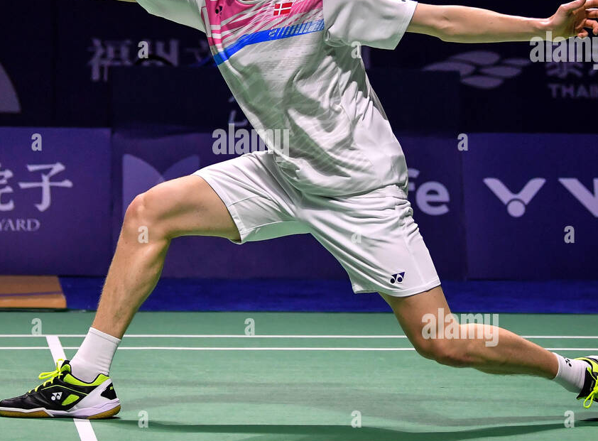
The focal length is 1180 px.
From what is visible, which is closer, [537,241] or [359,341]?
[359,341]

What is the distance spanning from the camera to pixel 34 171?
8236 millimetres

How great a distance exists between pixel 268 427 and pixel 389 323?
2.77 meters

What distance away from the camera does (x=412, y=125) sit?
27.7ft

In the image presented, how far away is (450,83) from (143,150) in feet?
7.37

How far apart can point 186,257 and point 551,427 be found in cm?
449

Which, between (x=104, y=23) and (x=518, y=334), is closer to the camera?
(x=518, y=334)

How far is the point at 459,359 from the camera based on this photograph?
3.73m

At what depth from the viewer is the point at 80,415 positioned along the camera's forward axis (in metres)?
3.84

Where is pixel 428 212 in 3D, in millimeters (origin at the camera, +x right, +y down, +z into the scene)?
(912, -56, 8361)

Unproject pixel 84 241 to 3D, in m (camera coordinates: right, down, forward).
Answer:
(-1.52, 0.15, 8.31)

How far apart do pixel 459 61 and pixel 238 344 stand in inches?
241

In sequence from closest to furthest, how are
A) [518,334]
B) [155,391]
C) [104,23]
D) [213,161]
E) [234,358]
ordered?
[155,391], [234,358], [518,334], [213,161], [104,23]

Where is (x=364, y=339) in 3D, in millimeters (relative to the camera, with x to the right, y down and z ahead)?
(329, 598, 5971)

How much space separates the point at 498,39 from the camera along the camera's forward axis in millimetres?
3598

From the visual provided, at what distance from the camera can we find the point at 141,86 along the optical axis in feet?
27.2

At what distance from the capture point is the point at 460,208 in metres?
8.41

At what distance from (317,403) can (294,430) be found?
0.50 meters

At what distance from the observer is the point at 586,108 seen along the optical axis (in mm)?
11371

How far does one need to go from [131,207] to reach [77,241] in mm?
4556

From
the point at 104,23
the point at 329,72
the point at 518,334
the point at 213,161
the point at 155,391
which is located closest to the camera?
the point at 329,72

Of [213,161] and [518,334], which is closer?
[518,334]

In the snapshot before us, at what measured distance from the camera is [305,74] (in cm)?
370
